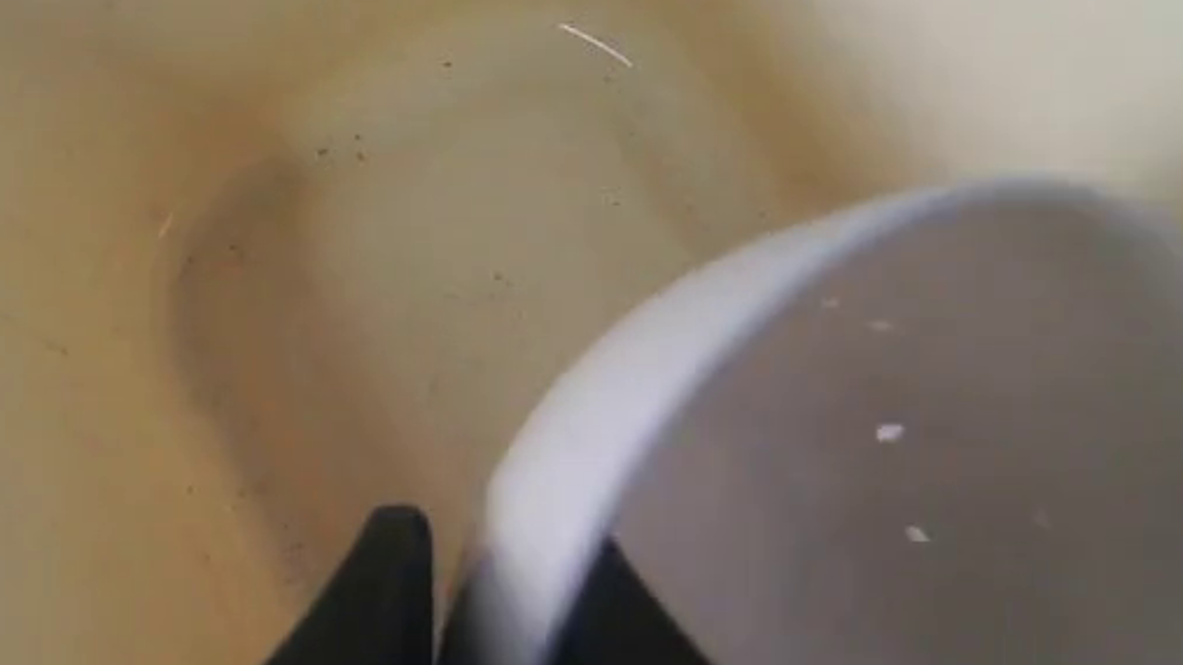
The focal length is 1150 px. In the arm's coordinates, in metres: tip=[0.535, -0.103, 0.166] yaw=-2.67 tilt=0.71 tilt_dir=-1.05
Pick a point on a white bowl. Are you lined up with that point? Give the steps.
White bowl: pixel (939, 479)
Going straight down, the gripper lands at: (483, 590)
Gap right in the image ≈ 0.064 m
Gap up in the image ≈ 0.019 m
Image right, in the arm's axes = (cos(yaw), sin(yaw)) = (cos(-2.67), sin(-2.67)) = (-0.891, -0.454)
Image up, in the arm's axes = (-sin(yaw), cos(yaw)) = (0.454, -0.891)
Move = gap right × image right + gap up × image up = 0.064 × (-0.891, -0.454) + 0.019 × (0.454, -0.891) = (-0.048, -0.046) m
Target = tip + move = (0.535, -0.103) + (-0.048, -0.046) = (0.487, -0.149) m
Length of the move = √((-0.048)² + (-0.046)²) = 0.066 m
Lined up (within 0.02 m)? 0.066 ≥ 0.02, so no
